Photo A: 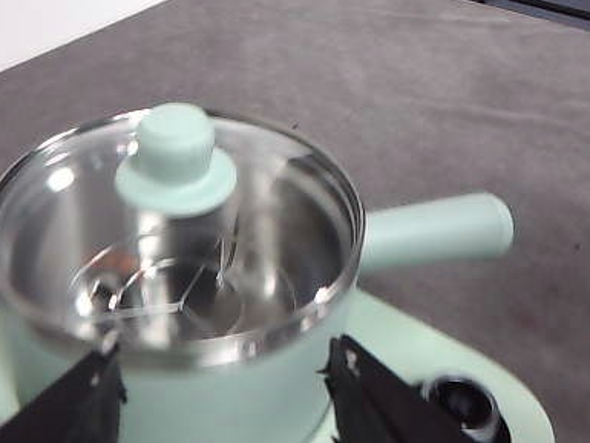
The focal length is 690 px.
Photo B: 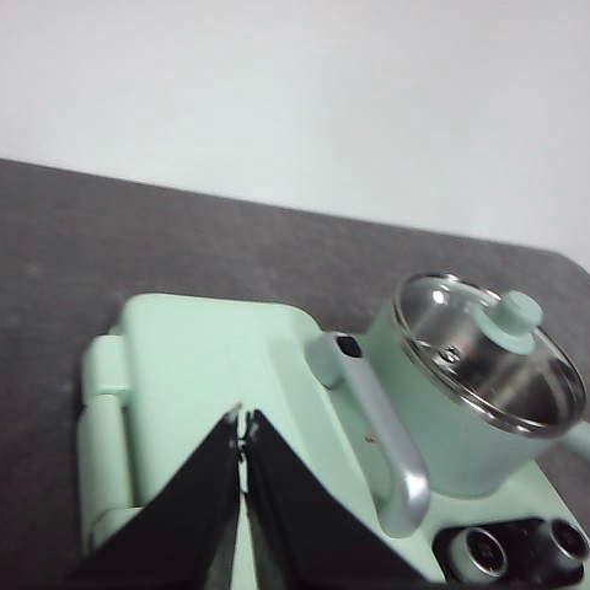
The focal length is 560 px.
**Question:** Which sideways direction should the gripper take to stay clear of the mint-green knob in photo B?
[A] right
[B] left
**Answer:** [B]

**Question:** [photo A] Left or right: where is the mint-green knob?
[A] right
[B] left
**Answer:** [B]

